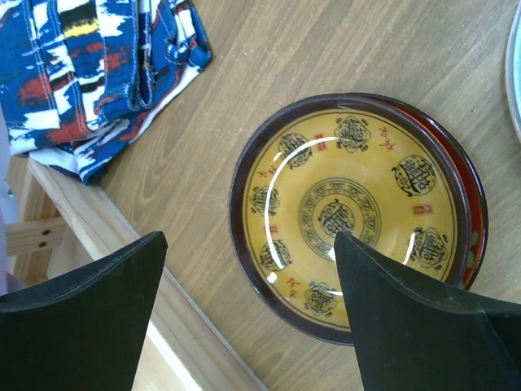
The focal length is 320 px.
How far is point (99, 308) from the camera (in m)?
0.091
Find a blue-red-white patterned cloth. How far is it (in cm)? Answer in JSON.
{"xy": [91, 68], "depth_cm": 31.2}
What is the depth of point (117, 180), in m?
0.375
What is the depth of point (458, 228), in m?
0.157
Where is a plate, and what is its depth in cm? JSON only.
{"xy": [339, 162], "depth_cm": 20.0}
